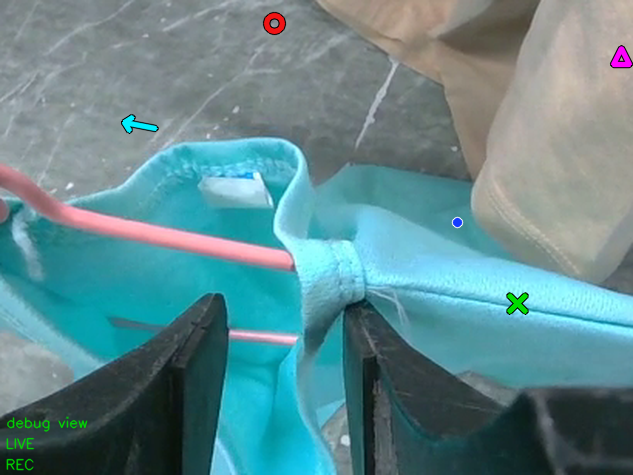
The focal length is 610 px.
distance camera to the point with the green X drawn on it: 15cm
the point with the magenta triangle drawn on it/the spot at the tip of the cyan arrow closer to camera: the point with the magenta triangle drawn on it
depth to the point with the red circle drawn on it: 50cm
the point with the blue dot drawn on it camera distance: 41cm
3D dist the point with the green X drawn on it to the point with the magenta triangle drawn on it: 8cm
